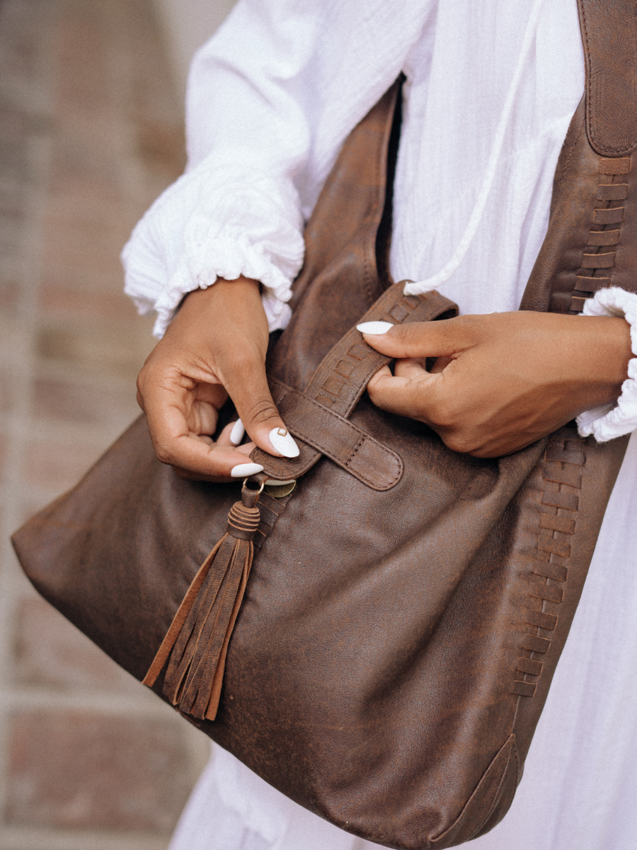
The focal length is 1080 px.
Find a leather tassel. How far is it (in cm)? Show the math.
Position in the image: (208, 617)
Edges: (179, 709), (252, 489)
Span in the image = √((252 − 179)² + (709 − 489)²) = 232 px
Real span ≈ 12.8 cm
Distance from the camera = focal length × real span ÷ span in the image = 1080 × 12.8 ÷ 232 = 59.6 cm
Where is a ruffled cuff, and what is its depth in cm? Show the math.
Position in the image: (216, 241)
Edges: (124, 268), (300, 216)
Span in the image = √((300 − 124)² + (268 − 216)²) = 184 px
Real span ≈ 10.9 cm
Distance from the camera = focal length × real span ÷ span in the image = 1080 × 10.9 ÷ 184 = 64.0 cm
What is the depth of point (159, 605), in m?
0.63
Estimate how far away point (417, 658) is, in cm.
58.8
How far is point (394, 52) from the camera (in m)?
0.63
